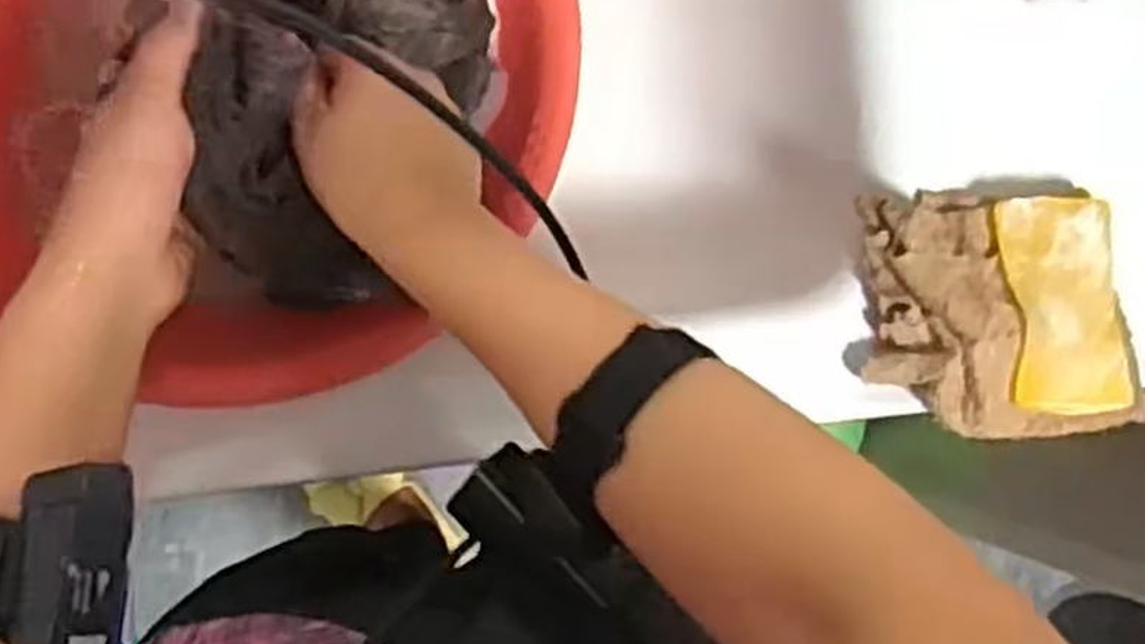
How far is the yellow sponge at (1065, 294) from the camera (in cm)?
56.2
